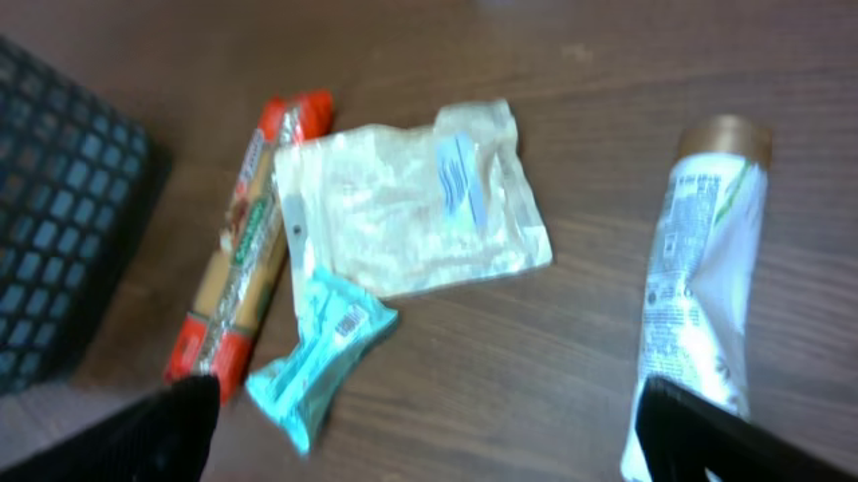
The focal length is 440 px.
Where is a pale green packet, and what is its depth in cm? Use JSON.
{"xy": [346, 319], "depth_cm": 33.6}
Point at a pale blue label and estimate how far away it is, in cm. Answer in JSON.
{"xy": [457, 155], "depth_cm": 33.1}
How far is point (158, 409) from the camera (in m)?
0.076
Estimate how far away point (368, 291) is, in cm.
35.7
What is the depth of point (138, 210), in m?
0.550
